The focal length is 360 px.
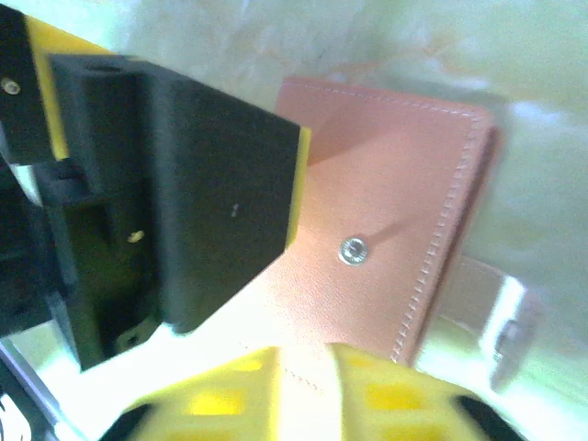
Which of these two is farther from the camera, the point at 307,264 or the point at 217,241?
the point at 307,264

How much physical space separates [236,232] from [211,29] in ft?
0.42

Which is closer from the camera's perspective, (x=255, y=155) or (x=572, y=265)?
(x=255, y=155)

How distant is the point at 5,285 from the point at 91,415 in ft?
0.67

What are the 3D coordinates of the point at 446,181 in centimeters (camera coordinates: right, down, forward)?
(4.6, -1.2, 11.0)

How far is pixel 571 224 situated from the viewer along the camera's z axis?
101 millimetres

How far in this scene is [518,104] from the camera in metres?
0.11

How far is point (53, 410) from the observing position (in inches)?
10.01

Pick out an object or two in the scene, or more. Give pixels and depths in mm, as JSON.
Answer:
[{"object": "card holder", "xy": [386, 184], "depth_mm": 121}]

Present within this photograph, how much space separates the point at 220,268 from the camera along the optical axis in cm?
8.3

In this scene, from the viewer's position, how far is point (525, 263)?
107 mm

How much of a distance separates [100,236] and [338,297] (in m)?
0.09

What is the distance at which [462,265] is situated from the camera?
11.6 centimetres

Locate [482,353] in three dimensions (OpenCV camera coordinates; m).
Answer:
(0.060, 0.042, 0.113)

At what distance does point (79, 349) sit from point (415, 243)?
0.309 feet

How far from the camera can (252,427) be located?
62 mm

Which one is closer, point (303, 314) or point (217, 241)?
point (217, 241)

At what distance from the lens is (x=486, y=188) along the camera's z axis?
0.11 metres
